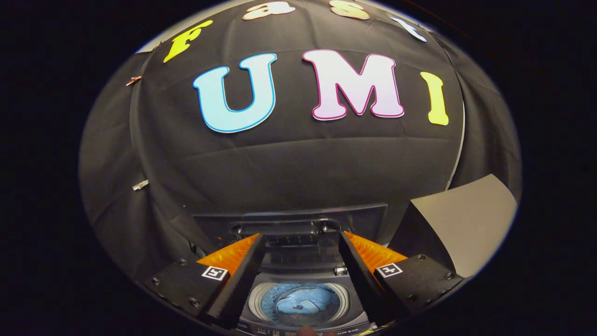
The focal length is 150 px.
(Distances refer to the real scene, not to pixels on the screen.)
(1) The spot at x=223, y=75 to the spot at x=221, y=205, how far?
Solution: 24.6 inches
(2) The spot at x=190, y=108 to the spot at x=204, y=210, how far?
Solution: 21.8 inches
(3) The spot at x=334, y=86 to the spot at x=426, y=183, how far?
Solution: 26.1 inches
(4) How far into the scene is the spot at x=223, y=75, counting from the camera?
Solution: 14.8 inches
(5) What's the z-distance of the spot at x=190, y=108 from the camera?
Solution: 16.6 inches
